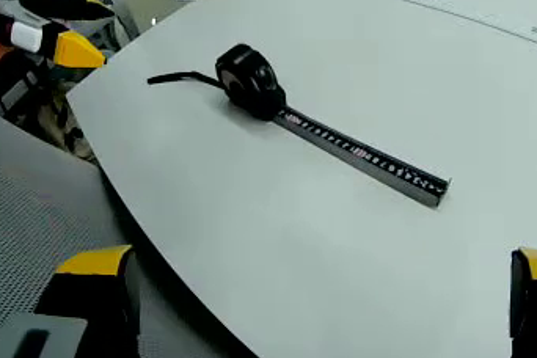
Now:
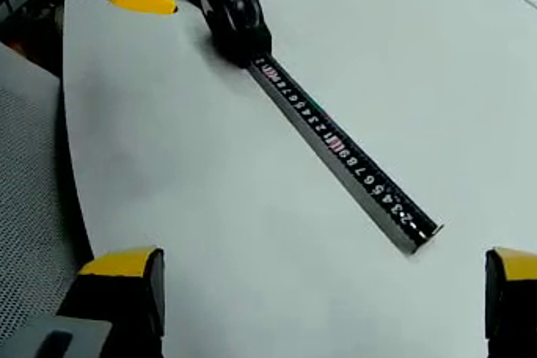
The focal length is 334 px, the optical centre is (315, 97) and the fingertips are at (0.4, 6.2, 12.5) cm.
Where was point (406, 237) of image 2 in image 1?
[427, 196]
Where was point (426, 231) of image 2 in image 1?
[441, 188]
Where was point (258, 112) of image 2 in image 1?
[293, 148]
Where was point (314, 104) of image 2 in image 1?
[335, 131]
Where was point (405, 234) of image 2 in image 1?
[427, 194]
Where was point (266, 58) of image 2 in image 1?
[285, 109]
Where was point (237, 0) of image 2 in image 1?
[260, 70]
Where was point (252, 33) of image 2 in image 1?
[271, 93]
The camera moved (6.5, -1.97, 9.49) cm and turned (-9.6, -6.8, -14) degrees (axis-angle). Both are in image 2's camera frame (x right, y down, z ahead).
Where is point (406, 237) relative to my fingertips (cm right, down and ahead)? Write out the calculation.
Same point in image 1: (427, 196)
Lens distortion: large, but it has little effect on this depth
With the camera's turn undone = (427, 196) rotated by (9.6, 6.8, 14) degrees = (446, 169)
Parallax in y = 169 - 237 = -68 px
Pixels from centre = 169 - 97 = 72 px
Depth = (focal length · move down - pixels from centre · move ahead) / parallax = (334 · (-1.97) - 72 · 9.49) / (-68) = (-657.98 - 683.28) / (-68) = -1341.26 / (-68) = 19.7 cm
Right of the camera ≈ 5.9 cm
Down from the camera ≈ 9.0 cm
Offset = (right, down, depth) - fingertips = (5.9, 9.0, 19.7) - (0.4, 6.2, 12.5) = (5.5, 2.8, 7.2) cm
Is that point where the fingertips would close? no
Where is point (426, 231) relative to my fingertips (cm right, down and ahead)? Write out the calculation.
Same point in image 1: (441, 188)
Lens distortion: large, but it has little effect on this depth
With the camera's turn undone = (441, 188) rotated by (9.6, 6.8, 14) degrees = (462, 166)
Parallax in y = 166 - 231 = -65 px
Pixels from centre = 166 - 97 = 69 px
Depth = (focal length · move down - pixels from centre · move ahead) / parallax = (334 · (-1.97) - 69 · 9.49) / (-65) = (-657.98 - 654.81) / (-65) = -1312.79 / (-65) = 20.2 cm
Right of the camera ≈ 7.4 cm
Down from the camera ≈ 8.9 cm
Offset = (right, down, depth) - fingertips = (7.4, 8.9, 20.2) - (0.4, 6.2, 12.5) = (7.0, 2.7, 7.7) cm
Is that point where the fingertips would close? no
